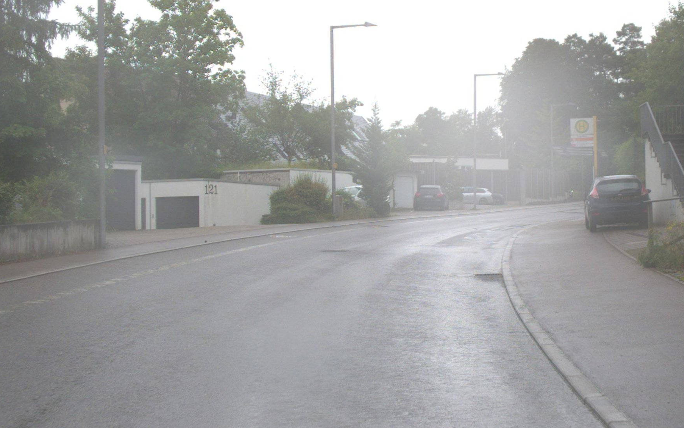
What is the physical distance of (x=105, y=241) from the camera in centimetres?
2966

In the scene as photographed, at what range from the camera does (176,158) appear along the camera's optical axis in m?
68.3

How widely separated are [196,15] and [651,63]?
2742 centimetres

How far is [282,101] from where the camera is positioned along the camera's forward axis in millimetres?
74045

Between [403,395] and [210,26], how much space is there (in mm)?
54941

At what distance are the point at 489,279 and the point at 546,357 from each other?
10.3m

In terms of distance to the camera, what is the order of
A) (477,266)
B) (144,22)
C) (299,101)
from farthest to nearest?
(299,101) → (144,22) → (477,266)

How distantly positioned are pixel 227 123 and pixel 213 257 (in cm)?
3772

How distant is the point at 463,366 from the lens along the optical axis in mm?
11874

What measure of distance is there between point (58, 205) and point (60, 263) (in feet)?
10.5

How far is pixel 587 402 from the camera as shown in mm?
9856

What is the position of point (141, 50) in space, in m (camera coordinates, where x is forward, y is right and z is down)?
(64.14, -9.63, -7.76)

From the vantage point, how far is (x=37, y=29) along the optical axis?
31181 mm

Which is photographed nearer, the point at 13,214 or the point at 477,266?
the point at 13,214

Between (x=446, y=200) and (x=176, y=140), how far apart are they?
711 inches

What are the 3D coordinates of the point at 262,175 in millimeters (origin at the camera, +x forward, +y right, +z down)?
(63884, -3810, -1852)

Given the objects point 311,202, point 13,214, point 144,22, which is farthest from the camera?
point 144,22

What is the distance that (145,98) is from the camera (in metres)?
67.7

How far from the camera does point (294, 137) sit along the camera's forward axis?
244 feet

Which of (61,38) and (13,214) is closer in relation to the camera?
(13,214)

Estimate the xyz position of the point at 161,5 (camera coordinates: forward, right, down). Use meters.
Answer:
(64.51, -8.72, -9.98)

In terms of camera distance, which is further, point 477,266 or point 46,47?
point 46,47

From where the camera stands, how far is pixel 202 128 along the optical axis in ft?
227
